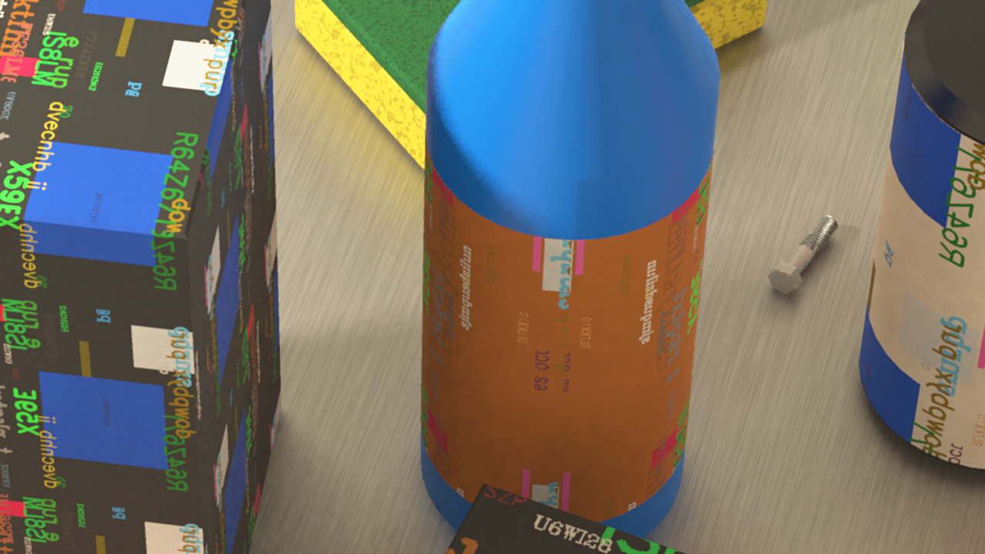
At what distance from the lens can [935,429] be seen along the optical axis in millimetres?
976

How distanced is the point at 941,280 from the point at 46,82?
0.231m

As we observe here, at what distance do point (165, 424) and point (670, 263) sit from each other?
0.409 ft

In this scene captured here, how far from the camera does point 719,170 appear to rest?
1053mm

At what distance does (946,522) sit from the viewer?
0.976m

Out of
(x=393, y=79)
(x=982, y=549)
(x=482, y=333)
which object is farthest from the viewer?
(x=393, y=79)

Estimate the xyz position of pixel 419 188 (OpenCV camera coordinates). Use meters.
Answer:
(-0.019, -0.023, 1.046)

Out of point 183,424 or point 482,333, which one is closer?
point 183,424

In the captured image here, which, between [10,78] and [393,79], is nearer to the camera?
[10,78]

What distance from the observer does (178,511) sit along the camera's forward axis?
0.872m

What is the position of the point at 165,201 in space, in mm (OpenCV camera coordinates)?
(-67, -15, 809)

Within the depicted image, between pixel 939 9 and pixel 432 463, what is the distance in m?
0.166

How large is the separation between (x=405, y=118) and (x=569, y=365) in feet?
0.508

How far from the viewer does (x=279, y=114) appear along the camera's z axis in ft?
3.487

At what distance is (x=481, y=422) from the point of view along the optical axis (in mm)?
932

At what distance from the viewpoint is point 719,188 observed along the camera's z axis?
1.049m

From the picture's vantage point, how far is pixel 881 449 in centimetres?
99.1

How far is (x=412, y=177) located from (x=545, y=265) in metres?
0.171

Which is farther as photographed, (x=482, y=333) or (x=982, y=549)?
(x=982, y=549)

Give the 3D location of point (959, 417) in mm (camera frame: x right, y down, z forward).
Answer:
(115, 34, 969)

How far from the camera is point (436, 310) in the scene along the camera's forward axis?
0.922 meters

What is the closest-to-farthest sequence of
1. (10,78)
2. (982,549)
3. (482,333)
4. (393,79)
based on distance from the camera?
(10,78)
(482,333)
(982,549)
(393,79)

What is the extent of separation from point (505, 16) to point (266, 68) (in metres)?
0.067
